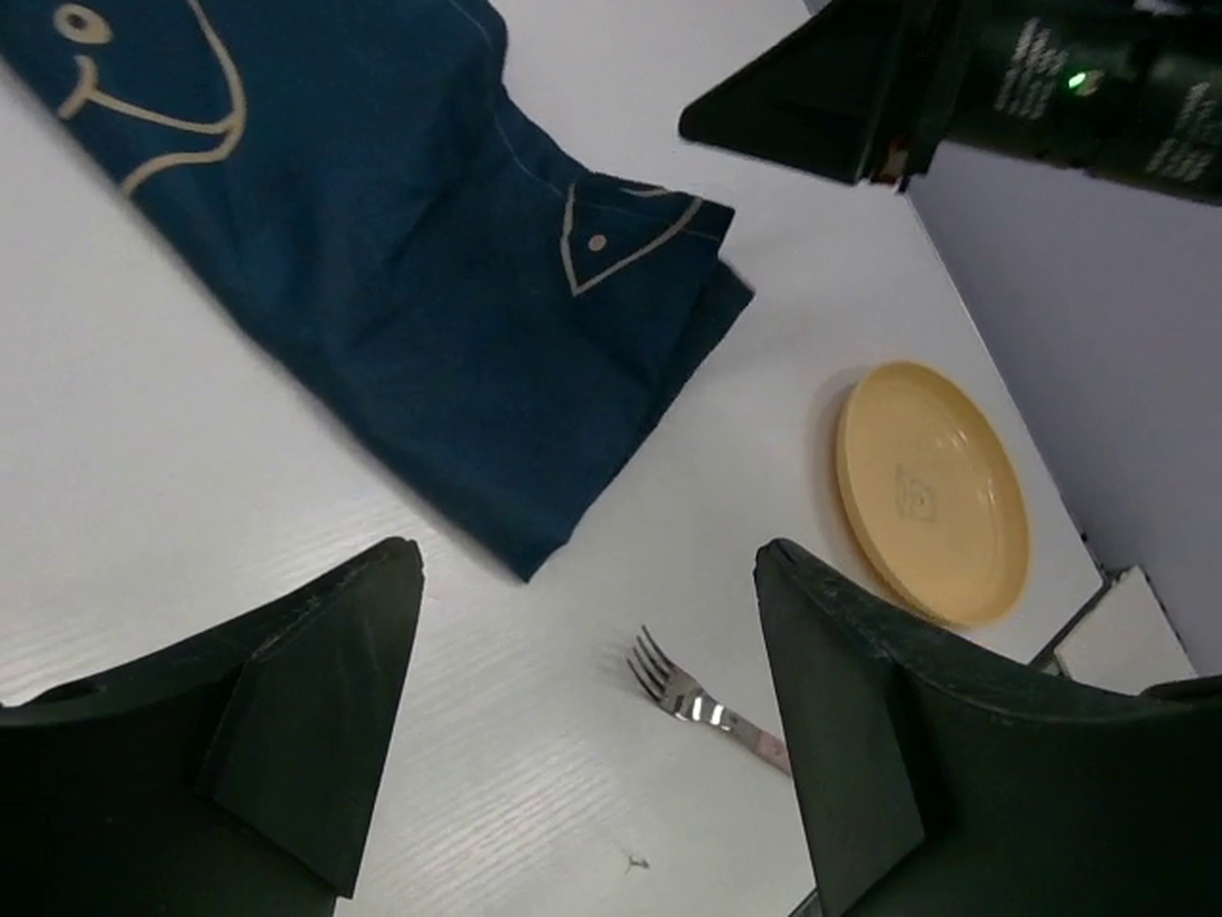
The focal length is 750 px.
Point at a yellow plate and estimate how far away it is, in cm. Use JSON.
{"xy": [930, 491], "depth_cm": 55.5}
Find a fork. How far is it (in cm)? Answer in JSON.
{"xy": [673, 688], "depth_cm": 38.8}
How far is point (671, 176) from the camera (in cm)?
52.2
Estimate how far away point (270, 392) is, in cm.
32.8
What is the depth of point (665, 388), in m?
0.45
